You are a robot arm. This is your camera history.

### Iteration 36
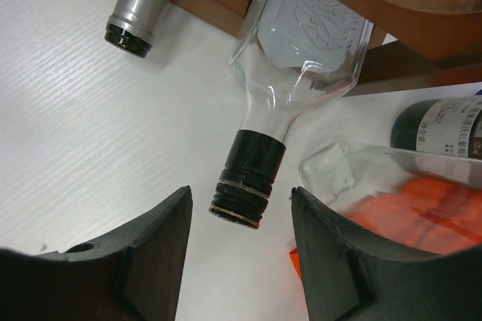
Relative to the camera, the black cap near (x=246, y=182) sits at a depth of 0.15 m.

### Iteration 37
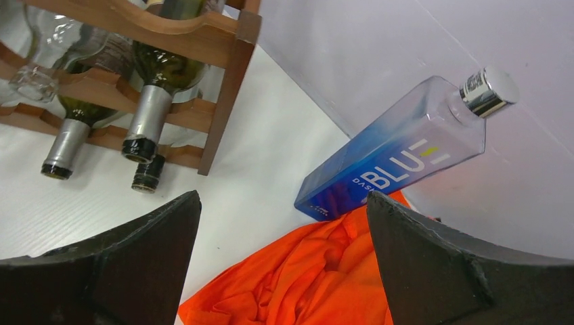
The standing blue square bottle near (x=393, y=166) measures 0.08 m across.
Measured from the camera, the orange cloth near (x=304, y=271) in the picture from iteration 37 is 0.37 m away.
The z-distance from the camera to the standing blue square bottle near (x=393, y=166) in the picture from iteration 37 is 0.28 m.
